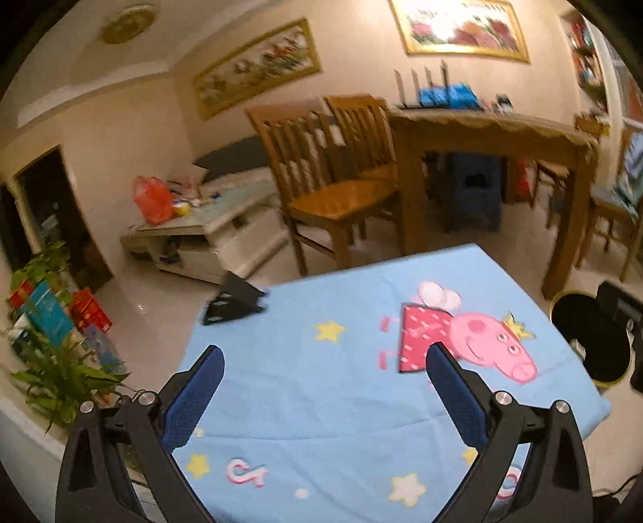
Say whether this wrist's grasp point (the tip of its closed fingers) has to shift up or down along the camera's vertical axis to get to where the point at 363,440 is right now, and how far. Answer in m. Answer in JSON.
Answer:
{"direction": "down", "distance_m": 0.153}

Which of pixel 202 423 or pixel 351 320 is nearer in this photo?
pixel 202 423

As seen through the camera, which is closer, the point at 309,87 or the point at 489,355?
the point at 489,355

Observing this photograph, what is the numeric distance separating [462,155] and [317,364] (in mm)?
1452

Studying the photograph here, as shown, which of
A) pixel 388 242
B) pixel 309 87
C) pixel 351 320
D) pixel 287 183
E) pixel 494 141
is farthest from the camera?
pixel 309 87

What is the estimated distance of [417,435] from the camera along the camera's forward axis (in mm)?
223

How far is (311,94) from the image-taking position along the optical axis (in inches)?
81.73

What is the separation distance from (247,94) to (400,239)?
266.8 centimetres

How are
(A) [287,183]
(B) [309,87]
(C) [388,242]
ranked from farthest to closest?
(B) [309,87] > (C) [388,242] > (A) [287,183]

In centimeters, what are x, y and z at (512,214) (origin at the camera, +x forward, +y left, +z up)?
(149.8, -149.1, 50.2)

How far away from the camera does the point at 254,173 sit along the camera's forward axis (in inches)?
92.52

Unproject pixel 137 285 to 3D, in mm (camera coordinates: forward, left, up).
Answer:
(1915, 1833, -81)

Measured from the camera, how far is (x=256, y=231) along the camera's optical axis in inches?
60.13

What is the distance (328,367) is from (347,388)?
0.05 m

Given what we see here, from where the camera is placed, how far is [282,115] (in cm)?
101.3

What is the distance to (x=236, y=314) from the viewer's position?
0.47m

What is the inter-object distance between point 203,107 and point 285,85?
1433mm

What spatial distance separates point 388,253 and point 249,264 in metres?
0.84

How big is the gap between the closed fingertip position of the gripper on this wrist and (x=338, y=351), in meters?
0.24

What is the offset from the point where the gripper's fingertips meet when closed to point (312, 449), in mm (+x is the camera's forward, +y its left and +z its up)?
(109, 14, -168)

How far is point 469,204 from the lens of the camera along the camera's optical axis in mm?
1313

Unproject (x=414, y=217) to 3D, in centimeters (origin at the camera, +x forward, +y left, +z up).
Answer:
(93.5, -36.7, 24.5)

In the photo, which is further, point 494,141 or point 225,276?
point 494,141

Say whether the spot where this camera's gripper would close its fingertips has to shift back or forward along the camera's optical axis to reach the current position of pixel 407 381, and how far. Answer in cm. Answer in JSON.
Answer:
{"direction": "forward", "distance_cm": 15.7}

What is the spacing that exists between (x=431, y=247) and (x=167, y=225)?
173.2 cm

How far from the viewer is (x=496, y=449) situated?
42mm

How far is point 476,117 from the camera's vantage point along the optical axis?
1.901ft
